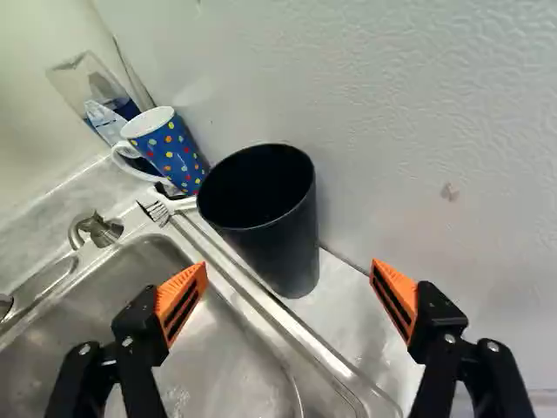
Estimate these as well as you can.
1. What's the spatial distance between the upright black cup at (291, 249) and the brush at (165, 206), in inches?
about 12.0 in
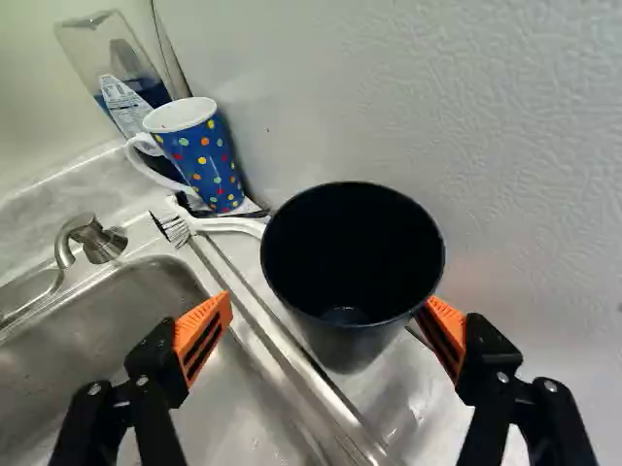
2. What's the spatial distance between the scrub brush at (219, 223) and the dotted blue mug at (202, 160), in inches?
about 3.3 in
